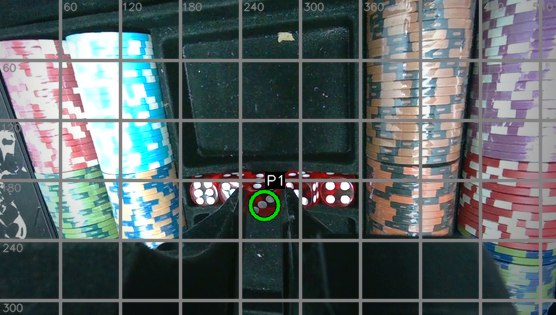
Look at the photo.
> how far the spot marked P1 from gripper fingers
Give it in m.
0.007m
